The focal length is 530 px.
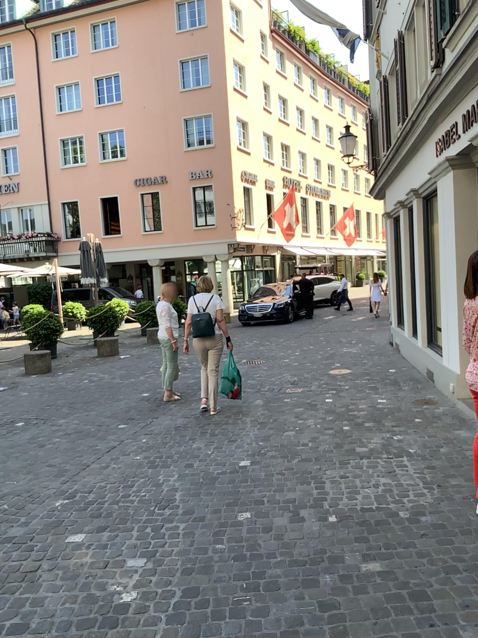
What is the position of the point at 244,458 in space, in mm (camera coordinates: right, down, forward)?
(35, 1225, 4609)

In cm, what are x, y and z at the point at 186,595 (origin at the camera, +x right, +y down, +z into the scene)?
(-27, 140, 267)

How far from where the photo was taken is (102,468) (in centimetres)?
464

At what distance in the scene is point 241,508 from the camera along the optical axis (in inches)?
142

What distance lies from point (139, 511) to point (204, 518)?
0.51 meters

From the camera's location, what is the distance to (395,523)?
3217 mm

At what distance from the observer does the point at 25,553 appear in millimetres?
3217

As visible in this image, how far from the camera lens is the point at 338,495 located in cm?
368

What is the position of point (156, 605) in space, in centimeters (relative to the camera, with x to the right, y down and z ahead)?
(-41, 141, 261)

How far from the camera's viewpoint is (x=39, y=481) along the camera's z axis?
14.5 ft

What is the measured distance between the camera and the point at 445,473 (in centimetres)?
393

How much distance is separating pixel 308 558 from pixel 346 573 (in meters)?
0.24

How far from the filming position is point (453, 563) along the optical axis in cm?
274

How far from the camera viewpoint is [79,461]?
4.88m
